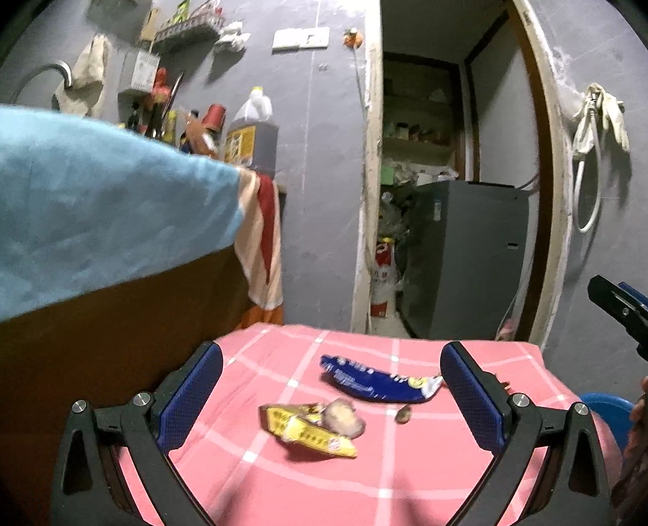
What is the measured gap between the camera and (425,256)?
1240 mm

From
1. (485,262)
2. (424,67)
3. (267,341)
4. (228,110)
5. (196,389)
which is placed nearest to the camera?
(196,389)

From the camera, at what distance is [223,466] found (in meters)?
0.135

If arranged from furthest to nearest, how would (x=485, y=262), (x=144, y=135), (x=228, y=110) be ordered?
1. (x=485, y=262)
2. (x=228, y=110)
3. (x=144, y=135)

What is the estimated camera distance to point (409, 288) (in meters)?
1.460

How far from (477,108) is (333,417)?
2.125 metres

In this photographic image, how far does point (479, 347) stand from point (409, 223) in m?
1.282

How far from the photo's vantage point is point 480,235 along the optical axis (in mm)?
997

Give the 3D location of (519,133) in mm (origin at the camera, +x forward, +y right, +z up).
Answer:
(985, 1067, 725)

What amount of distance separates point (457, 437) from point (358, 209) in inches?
23.34

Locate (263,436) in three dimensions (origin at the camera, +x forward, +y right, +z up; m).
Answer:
(0.175, -0.050, -0.142)

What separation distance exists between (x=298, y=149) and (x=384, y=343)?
0.549 m

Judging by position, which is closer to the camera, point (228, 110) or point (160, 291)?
point (160, 291)

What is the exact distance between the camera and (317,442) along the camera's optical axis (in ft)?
0.517

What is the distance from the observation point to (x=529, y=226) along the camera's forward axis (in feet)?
3.210

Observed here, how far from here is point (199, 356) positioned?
3.56 inches

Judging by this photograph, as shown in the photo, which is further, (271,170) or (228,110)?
(228,110)

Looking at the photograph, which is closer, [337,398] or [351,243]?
[337,398]

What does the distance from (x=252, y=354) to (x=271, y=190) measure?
1.147ft

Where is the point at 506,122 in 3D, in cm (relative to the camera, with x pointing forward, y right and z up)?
(109.3, 108.5, 85.5)

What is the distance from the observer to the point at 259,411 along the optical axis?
0.188 meters

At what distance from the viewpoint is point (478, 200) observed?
968 mm

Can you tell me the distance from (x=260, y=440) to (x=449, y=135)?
2.188m
